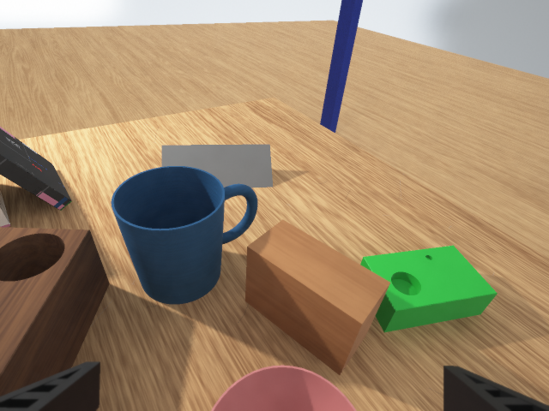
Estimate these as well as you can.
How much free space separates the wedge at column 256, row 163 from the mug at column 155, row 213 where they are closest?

approx. 9.2 cm

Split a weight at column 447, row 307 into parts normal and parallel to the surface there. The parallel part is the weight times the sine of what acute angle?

approx. 90°

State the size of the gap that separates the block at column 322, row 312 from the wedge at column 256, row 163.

approx. 13.7 cm

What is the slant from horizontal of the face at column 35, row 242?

approx. 90°

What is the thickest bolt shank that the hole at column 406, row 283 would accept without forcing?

approx. 2.4 cm

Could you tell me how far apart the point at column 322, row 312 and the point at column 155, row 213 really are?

approx. 16.5 cm

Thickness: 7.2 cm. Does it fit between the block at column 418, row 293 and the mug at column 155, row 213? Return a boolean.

true

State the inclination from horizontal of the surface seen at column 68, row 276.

approx. 90°

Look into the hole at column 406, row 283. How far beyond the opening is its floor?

approx. 0.9 cm

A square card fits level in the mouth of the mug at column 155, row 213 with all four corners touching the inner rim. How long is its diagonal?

approx. 7.6 cm

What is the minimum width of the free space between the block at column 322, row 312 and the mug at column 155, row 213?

approx. 2.6 cm

